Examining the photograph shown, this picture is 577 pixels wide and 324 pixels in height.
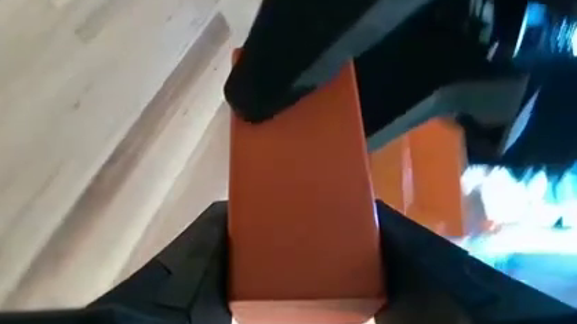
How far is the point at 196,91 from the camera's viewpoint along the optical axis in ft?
0.93

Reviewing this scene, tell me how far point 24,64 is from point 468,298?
19.8 centimetres

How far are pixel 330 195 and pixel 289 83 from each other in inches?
0.91

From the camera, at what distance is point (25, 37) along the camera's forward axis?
19.0 centimetres

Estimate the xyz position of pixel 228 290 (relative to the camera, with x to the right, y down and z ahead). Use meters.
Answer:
(-0.011, 0.024, 0.084)

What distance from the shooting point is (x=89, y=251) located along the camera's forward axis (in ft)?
0.69

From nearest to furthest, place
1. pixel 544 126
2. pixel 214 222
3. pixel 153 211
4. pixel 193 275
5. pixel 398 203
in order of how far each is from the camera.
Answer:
pixel 193 275
pixel 214 222
pixel 544 126
pixel 153 211
pixel 398 203

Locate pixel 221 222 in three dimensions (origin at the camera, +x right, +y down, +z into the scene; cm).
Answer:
(-1.4, 1.2, 9.2)

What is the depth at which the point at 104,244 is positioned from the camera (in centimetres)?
21.9

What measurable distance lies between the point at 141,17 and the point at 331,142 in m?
0.20

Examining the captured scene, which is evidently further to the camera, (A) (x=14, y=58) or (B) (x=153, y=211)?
(B) (x=153, y=211)

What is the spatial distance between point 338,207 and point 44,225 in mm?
159

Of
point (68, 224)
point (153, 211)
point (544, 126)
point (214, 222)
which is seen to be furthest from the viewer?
point (153, 211)

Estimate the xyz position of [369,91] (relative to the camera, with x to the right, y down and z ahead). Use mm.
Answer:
(22, -20, 128)

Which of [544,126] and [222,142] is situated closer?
[544,126]

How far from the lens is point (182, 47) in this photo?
0.899 feet

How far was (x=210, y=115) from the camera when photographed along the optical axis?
0.957 ft

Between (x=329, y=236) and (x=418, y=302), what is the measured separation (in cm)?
1.9

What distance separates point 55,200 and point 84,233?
22mm

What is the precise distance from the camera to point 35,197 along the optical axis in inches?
7.48

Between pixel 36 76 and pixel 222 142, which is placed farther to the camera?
pixel 222 142

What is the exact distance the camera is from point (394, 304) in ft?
0.28

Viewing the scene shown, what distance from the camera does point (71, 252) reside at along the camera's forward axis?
20.3cm
